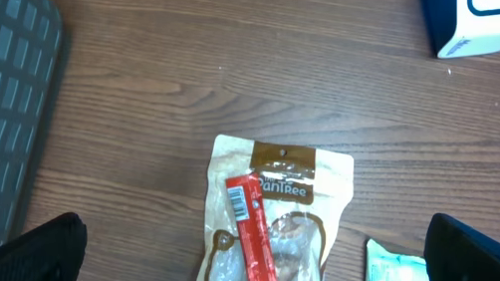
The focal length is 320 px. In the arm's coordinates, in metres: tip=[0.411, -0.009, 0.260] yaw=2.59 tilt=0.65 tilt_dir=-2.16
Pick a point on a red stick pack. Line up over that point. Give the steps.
Red stick pack: at (244, 186)
Where the gripper would land: (242, 197)
Offset right in the image: about 0.002 m
Offset up in the image: about 0.010 m
Image right, in the arm's axes = (cos(yaw), sin(yaw)) = (cos(2.59), sin(2.59)) = (-0.852, 0.524)
Image up, in the arm's axes = (-sin(yaw), cos(yaw)) = (-0.524, -0.852)
Move = offset right * image right + offset up * image up = 0.002 * (-0.852, 0.524) + 0.010 * (-0.524, -0.852) = (-0.007, -0.007) m
Goal = tip + move = (0.411, -0.009) + (-0.007, -0.007) = (0.404, -0.016) m
Length of the move = sqrt((-0.007)^2 + (-0.007)^2) = 0.010 m
Already lined up (within 0.02 m)? 0.010 < 0.02, so yes
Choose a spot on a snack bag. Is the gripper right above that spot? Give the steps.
Snack bag: at (306, 174)
Where the gripper would land: (242, 197)
Offset right in the image: about 0.067 m
Offset up in the image: about 0.023 m
Image right, in the arm's axes = (cos(yaw), sin(yaw)) = (cos(2.59), sin(2.59)) = (-0.852, 0.524)
Image up, in the arm's axes = (-sin(yaw), cos(yaw)) = (-0.524, -0.852)
Move = offset right * image right + offset up * image up = 0.067 * (-0.852, 0.524) + 0.023 * (-0.524, -0.852) = (-0.069, 0.016) m
Goal = tip + move = (0.411, -0.009) + (-0.069, 0.016) = (0.342, 0.007) m
Length of the move = sqrt((-0.069)^2 + 0.016^2) = 0.071 m
Lined up (within 0.02 m)? 0.071 >= 0.02, so no
